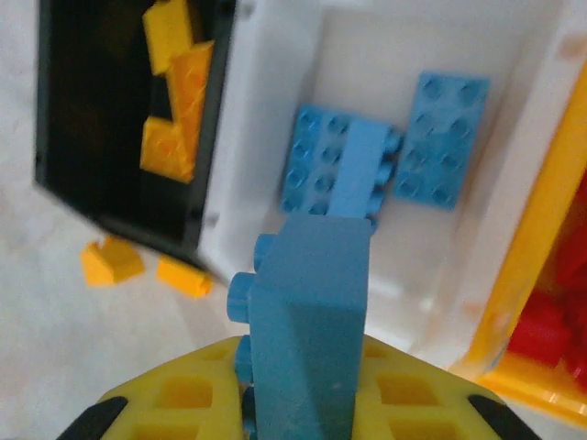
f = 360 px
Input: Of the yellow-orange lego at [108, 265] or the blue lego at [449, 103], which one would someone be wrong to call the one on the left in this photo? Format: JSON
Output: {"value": "the blue lego"}
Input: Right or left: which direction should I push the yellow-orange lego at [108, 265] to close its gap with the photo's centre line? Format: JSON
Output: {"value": "right"}
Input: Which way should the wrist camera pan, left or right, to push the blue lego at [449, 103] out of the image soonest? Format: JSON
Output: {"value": "left"}
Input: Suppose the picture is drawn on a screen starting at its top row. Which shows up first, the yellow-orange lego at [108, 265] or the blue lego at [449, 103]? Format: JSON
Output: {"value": "the blue lego"}
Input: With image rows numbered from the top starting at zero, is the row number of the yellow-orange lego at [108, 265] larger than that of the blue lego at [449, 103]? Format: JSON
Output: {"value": "yes"}
